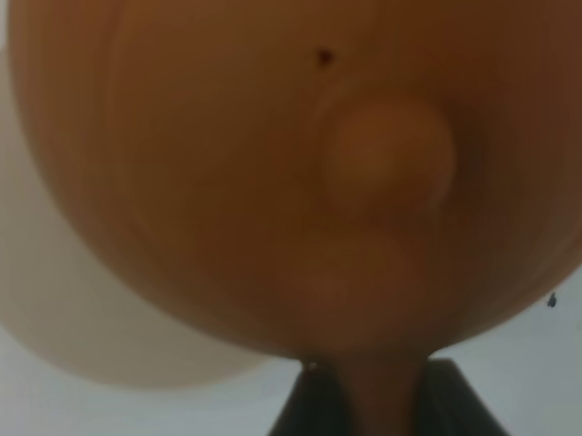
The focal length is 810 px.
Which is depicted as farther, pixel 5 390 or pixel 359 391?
pixel 5 390

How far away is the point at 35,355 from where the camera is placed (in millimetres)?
255

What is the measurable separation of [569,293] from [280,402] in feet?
0.328

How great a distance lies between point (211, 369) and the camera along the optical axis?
259mm

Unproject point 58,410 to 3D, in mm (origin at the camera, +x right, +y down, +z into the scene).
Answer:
(-71, 59, 259)

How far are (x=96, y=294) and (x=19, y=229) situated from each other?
0.097 ft

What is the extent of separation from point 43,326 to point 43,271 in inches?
0.69

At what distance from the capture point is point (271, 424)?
0.865 ft

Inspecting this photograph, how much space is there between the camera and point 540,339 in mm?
261

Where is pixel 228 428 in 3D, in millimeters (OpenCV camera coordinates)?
(-20, 67, 263)

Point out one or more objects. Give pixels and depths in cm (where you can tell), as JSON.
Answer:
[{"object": "saucer", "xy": [36, 273], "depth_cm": 24.9}, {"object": "teapot", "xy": [341, 100]}]

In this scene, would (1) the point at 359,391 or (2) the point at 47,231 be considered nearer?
(1) the point at 359,391

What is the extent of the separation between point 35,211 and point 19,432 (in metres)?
0.071

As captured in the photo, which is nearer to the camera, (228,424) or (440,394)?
(440,394)

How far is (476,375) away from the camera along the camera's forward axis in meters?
0.262

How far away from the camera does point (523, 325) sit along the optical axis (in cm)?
26.0

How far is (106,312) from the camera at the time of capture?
25.3cm

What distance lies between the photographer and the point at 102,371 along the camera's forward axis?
257 millimetres
